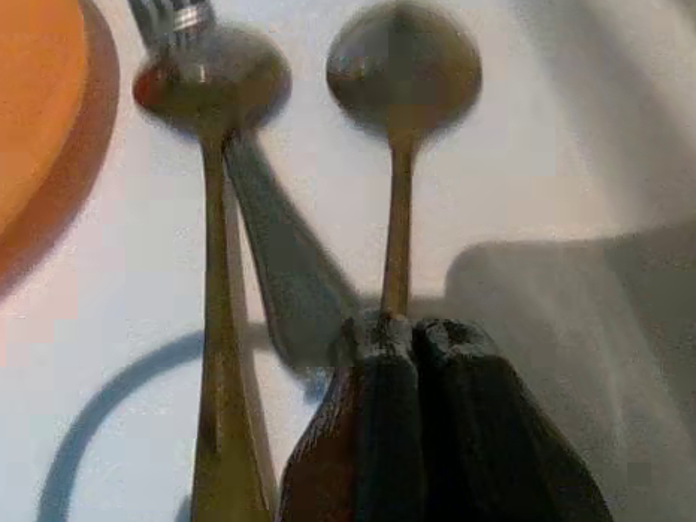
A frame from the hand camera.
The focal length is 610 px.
Say whether the small metal spoon at (401, 72) is located less than 10 inches from the camera that shot this.
Answer: Yes.
Say whether the spot at pixel (148, 467) is located less than 9 inches from the camera that shot this.
Answer: Yes.
Say whether the spot at pixel (135, 460) is located less than 2.5 inches from the camera that shot this.
Answer: No.
Say whether the spot at pixel (475, 234) is located less than 2 inches from the camera that shot this.
Answer: No.
